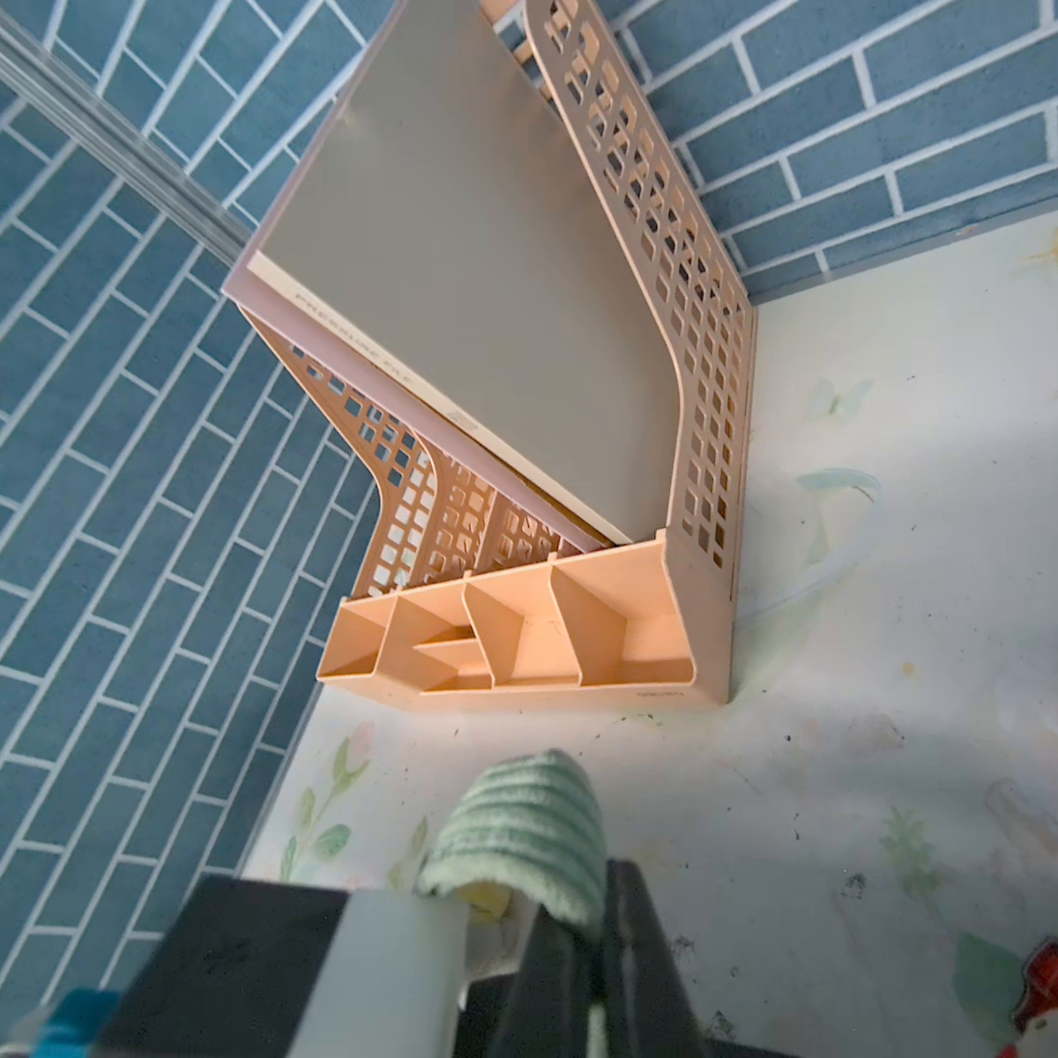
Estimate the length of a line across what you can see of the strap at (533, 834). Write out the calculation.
True size ≈ 2.4 cm
Edge pixels: (450, 812), (606, 853)
Size in the image = sqrt((606 - 450)^2 + (853 - 812)^2) = 161 px
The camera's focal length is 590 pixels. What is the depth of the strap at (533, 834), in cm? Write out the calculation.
Depth = focal length * true size / size in the image = 590 * 2.4 / 161 = 8.8 cm
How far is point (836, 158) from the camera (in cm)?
42.8
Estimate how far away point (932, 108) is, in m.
0.385
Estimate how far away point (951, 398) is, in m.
0.372
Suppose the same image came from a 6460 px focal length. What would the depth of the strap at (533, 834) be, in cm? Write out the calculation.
Depth = focal length * true size / size in the image = 6460 * 2.4 / 161 = 96.3 cm
